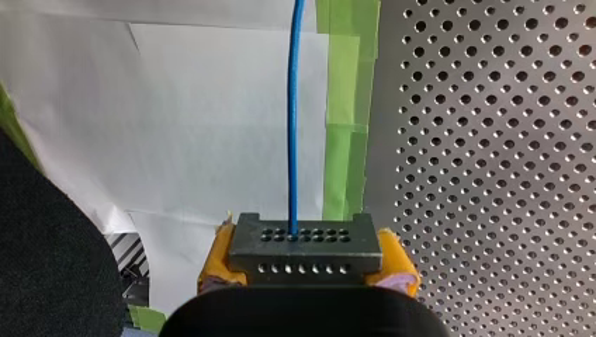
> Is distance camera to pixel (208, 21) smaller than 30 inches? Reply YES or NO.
YES
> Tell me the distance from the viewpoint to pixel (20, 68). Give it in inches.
I'd estimate 18.4 inches.
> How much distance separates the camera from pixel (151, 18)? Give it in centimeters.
About 40.1 centimeters from the camera.
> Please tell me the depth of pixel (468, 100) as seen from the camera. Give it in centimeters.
That's 36.1 centimeters.
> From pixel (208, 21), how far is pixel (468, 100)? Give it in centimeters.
Somewhere around 23.9 centimeters.
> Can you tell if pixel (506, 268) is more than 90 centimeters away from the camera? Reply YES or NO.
NO
